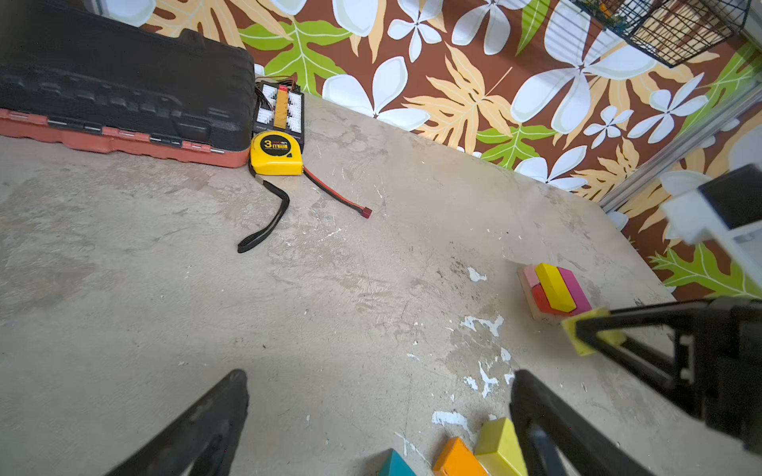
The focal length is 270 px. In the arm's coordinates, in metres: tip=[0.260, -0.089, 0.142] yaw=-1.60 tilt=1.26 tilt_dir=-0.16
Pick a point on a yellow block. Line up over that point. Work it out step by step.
Yellow block: pixel (551, 281)
Spot straight below the gripper: (302, 449)
Offset right in the picture: about 0.280 m
Offset up in the picture: about 0.168 m
Picture right, in the arm's axes = (cos(yaw), sin(yaw)) = (cos(-1.60), sin(-1.60)) = (-0.029, -1.000)
Picture up, in the arm's axes = (-sin(yaw), cos(yaw)) = (1.000, -0.029)
Move = offset right * picture right + offset up * picture up = 0.280 * (-0.029, -1.000) + 0.168 * (1.000, -0.029) = (0.160, -0.285) m
New position = tip + move = (0.260, -0.089) + (0.160, -0.285) = (0.420, -0.374) m
Distance to move = sqrt(0.160^2 + (-0.285)^2) = 0.327 m
Already lined up (within 0.02 m)? 0.327 >= 0.02, so no
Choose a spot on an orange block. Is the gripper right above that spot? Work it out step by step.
Orange block: pixel (458, 460)
Spot straight below the gripper: (302, 449)
Offset right in the picture: about 0.116 m
Offset up in the picture: about -0.004 m
Picture right, in the arm's axes = (cos(yaw), sin(yaw)) = (cos(-1.60), sin(-1.60)) = (-0.029, -1.000)
Picture up, in the arm's axes = (-sin(yaw), cos(yaw)) = (1.000, -0.029)
Move = offset right * picture right + offset up * picture up = 0.116 * (-0.029, -1.000) + (-0.004) * (1.000, -0.029) = (-0.007, -0.116) m
New position = tip + move = (0.260, -0.089) + (-0.007, -0.116) = (0.253, -0.205) m
Distance to move = sqrt((-0.007)^2 + (-0.116)^2) = 0.116 m
Lined up (within 0.02 m)? 0.116 >= 0.02, so no
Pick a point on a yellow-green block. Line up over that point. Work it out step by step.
Yellow-green block: pixel (496, 452)
Spot straight below the gripper: (302, 449)
Offset right in the picture: about 0.141 m
Offset up in the picture: about 0.000 m
Picture right, in the arm's axes = (cos(yaw), sin(yaw)) = (cos(-1.60), sin(-1.60)) = (-0.029, -1.000)
Picture up, in the arm's axes = (-sin(yaw), cos(yaw)) = (1.000, -0.029)
Move = offset right * picture right + offset up * picture up = 0.141 * (-0.029, -1.000) + 0.000 * (1.000, -0.029) = (-0.004, -0.141) m
New position = tip + move = (0.260, -0.089) + (-0.004, -0.141) = (0.256, -0.230) m
Distance to move = sqrt((-0.004)^2 + (-0.141)^2) = 0.141 m
Already lined up (within 0.02 m)? 0.141 >= 0.02, so no
